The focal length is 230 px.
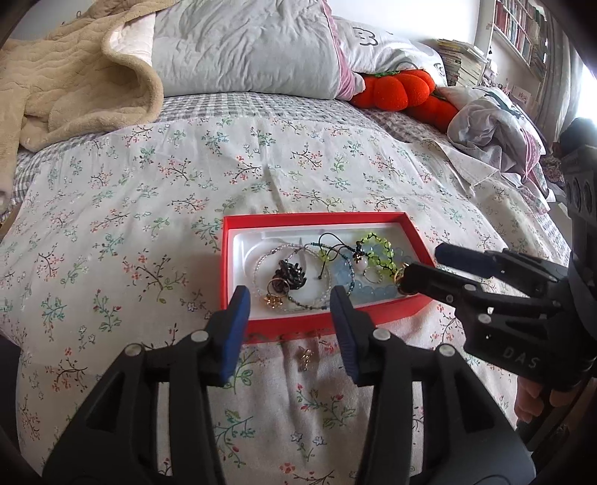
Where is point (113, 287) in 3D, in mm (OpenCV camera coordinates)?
(-172, 51, 175)

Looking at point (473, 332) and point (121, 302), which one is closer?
point (473, 332)

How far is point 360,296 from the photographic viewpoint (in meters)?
0.165

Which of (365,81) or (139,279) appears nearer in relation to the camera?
(139,279)

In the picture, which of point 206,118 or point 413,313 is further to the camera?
point 206,118

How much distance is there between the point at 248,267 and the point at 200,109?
39.4 centimetres

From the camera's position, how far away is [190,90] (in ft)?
1.683

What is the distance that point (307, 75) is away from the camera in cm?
52.5

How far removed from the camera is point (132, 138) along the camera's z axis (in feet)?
1.007

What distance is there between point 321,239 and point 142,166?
322mm

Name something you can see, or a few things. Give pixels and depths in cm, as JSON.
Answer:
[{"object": "bedspread", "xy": [148, 194], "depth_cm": 28.5}]

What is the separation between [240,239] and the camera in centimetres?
19.1

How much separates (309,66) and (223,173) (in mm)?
436

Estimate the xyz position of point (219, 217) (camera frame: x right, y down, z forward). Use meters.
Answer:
(-0.079, -0.020, 0.256)

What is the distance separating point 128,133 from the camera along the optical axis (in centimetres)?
30.3

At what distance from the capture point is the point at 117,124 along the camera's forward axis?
0.974ft

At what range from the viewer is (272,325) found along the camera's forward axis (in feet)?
0.453

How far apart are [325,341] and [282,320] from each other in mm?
66
